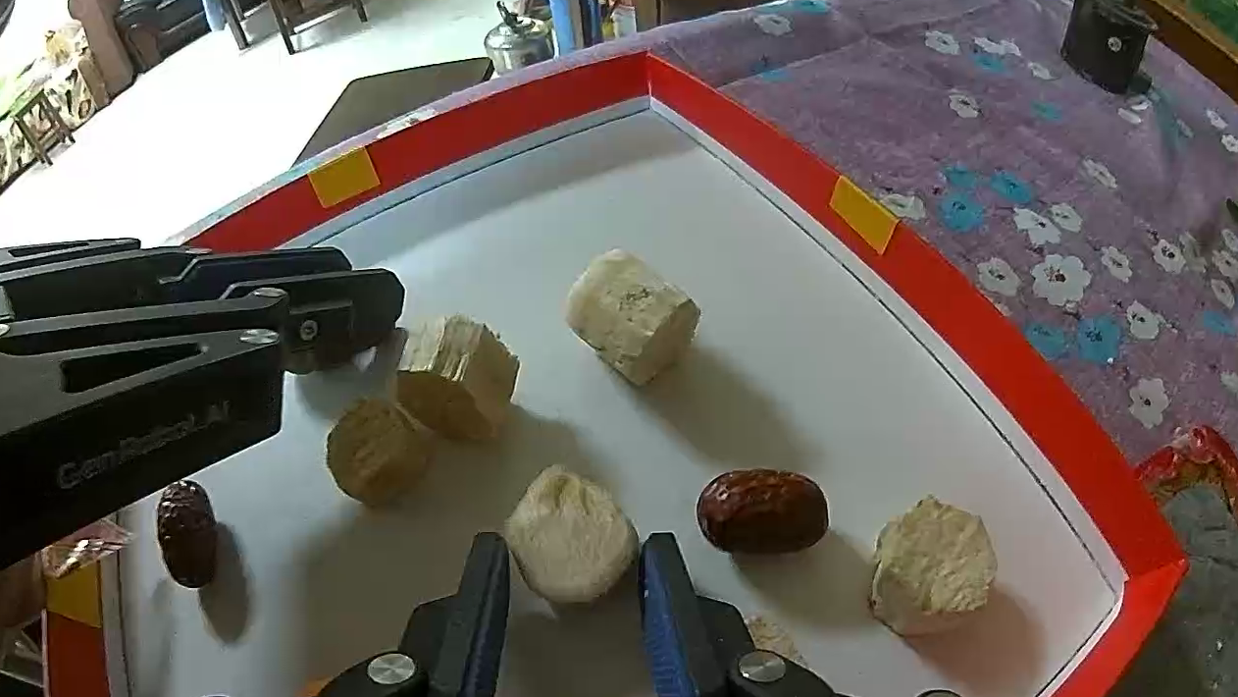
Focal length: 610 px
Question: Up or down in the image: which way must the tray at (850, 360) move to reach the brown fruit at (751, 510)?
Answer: down

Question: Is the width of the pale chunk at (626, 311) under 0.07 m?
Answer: yes

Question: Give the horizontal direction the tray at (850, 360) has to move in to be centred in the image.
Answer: left

